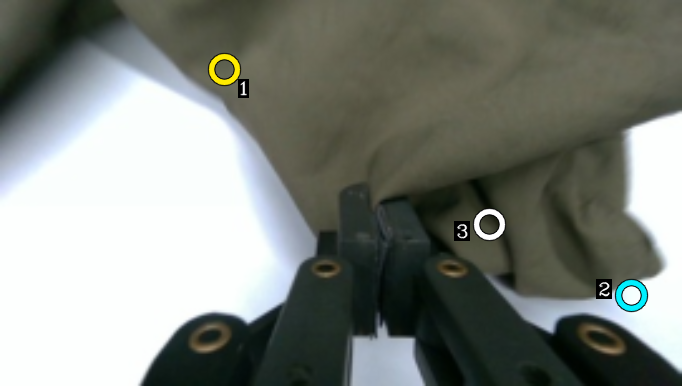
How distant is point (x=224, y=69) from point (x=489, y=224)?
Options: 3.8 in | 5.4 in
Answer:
5.4 in
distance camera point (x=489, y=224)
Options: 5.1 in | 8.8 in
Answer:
5.1 in
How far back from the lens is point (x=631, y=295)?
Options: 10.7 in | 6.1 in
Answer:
6.1 in
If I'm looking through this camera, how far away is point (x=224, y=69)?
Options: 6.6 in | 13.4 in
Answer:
6.6 in
